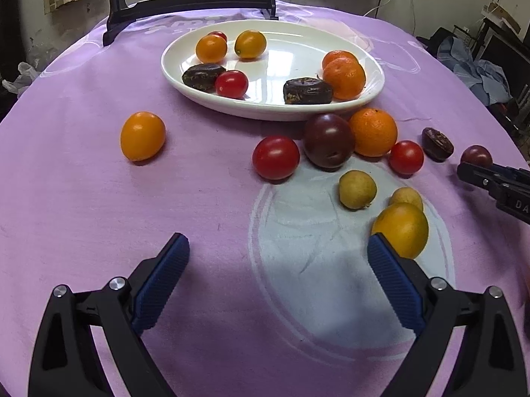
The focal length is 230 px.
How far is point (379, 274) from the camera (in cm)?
9.7
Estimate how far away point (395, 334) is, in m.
0.102
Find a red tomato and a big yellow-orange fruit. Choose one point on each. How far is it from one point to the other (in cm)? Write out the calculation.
Red tomato: at (276, 157), depth ≈ 14.9 cm
Big yellow-orange fruit: at (144, 131), depth ≈ 14.4 cm
Gap in the image plane ≈ 9.6 cm
Depth gap = 14.9 − 14.4 = 0.5 cm
Total distance = √(gap in the image plane² + depth gap²) = √(9.6² + 0.5²) = 9.6 cm
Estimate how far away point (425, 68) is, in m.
0.368
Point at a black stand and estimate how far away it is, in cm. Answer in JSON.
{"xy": [121, 16], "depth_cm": 32.7}
